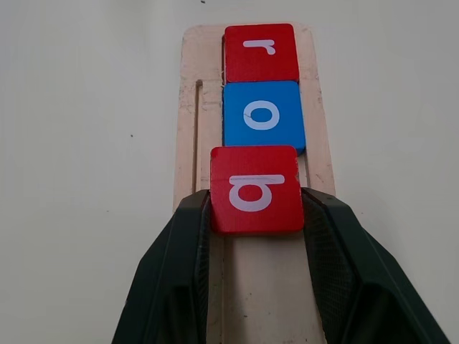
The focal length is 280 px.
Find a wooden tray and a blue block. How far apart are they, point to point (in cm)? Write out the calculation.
Wooden tray: at (262, 302), depth ~ 9.3 cm
Blue block: at (271, 121), depth ~ 11.1 cm
Difference in the image plane ~ 6.3 cm
Depth difference = 11.1 - 9.3 = 1.8 cm
Distance = sqrt(difference in the image plane**2 + depth difference**2) = sqrt(6.3**2 + 1.8**2) = 6.6 cm
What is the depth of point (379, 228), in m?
0.108
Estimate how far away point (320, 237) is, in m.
0.079
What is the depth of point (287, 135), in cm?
10.9
